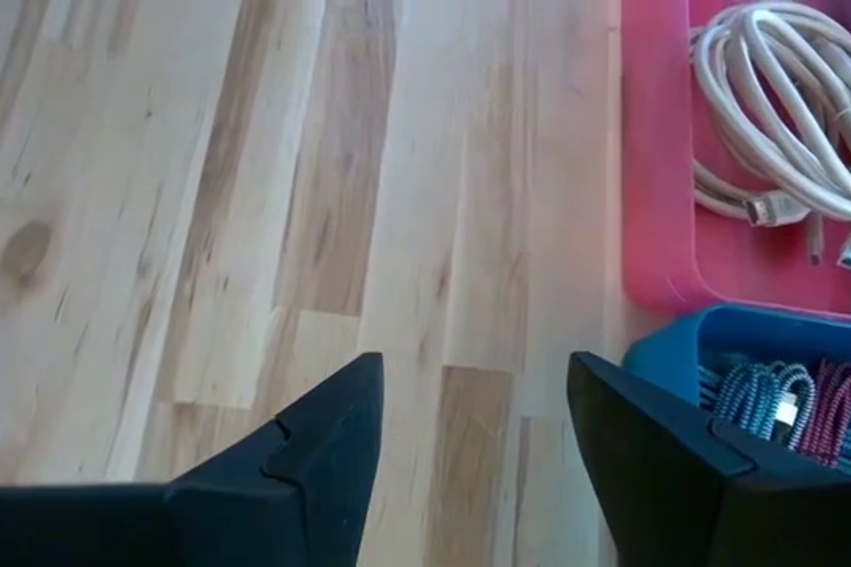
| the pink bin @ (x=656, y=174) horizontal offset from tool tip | right 107mm |
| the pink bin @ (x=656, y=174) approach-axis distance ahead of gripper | 180mm |
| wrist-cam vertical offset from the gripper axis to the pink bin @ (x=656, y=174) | up 15mm |
